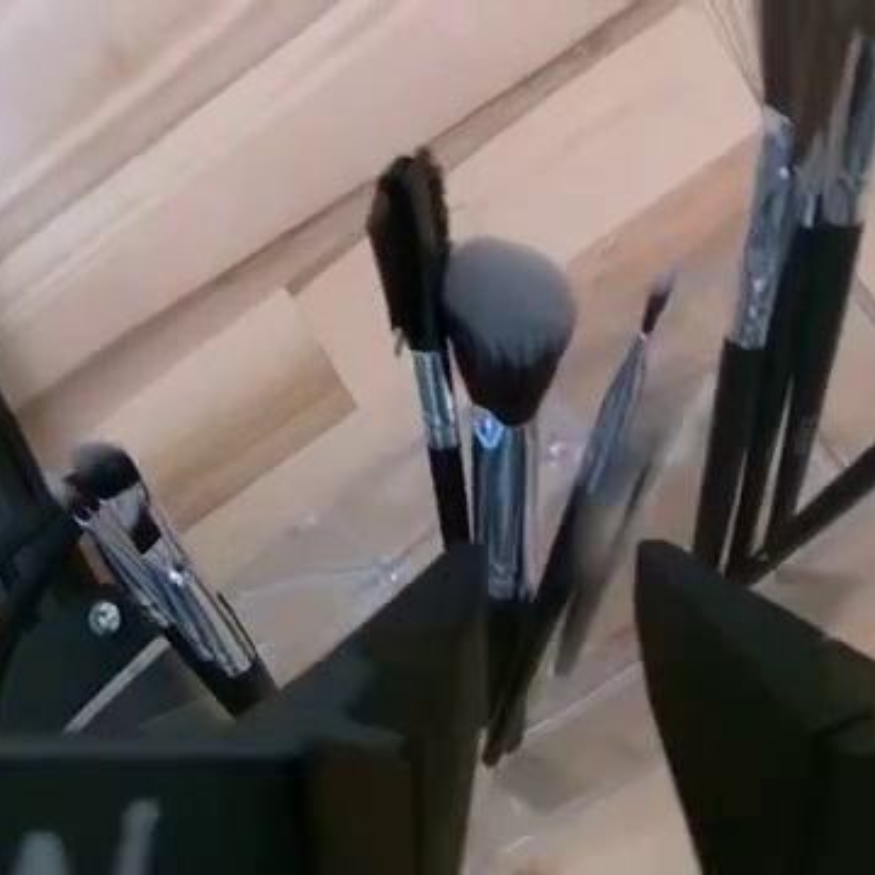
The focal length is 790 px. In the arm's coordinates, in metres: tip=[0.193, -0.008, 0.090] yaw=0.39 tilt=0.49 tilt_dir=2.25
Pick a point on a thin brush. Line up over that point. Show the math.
Thin brush: pixel (599, 460)
Spot straight below the gripper: (593, 558)
Offset right in the picture ≈ 0.002 m
Offset up in the picture ≈ 0.027 m
Picture right, in the arm's axes = (cos(yaw), sin(yaw)) = (cos(0.39), sin(0.39)) = (0.925, 0.380)
Picture up, in the arm's axes = (-sin(yaw), cos(yaw)) = (-0.380, 0.925)
Move = offset right × picture right + offset up × picture up = 0.002 × (0.925, 0.380) + 0.027 × (-0.380, 0.925) = (-0.008, 0.026) m
Goal = tip + move = (0.193, -0.008) + (-0.008, 0.026) = (0.185, 0.018) m
Distance to move = √((-0.008)² + 0.026²) = 0.027 m
Lined up to begin with (within 0.02 m)? 0.027 ≥ 0.02, so no
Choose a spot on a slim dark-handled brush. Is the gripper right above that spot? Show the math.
Slim dark-handled brush: pixel (506, 300)
Spot straight below the gripper: (593, 558)
Offset right in the picture ≈ -0.007 m
Offset up in the picture ≈ 0.040 m
Picture right, in the arm's axes = (cos(yaw), sin(yaw)) = (cos(0.39), sin(0.39)) = (0.925, 0.380)
Picture up, in the arm's axes = (-sin(yaw), cos(yaw)) = (-0.380, 0.925)
Move = offset right × picture right + offset up × picture up = -0.007 × (0.925, 0.380) + 0.040 × (-0.380, 0.925) = (-0.022, 0.034) m
Goal = tip + move = (0.193, -0.008) + (-0.022, 0.034) = (0.171, 0.026) m
Distance to move = √((-0.022)² + 0.034²) = 0.040 m
Lined up (within 0.02 m)? 0.040 ≥ 0.02, so no
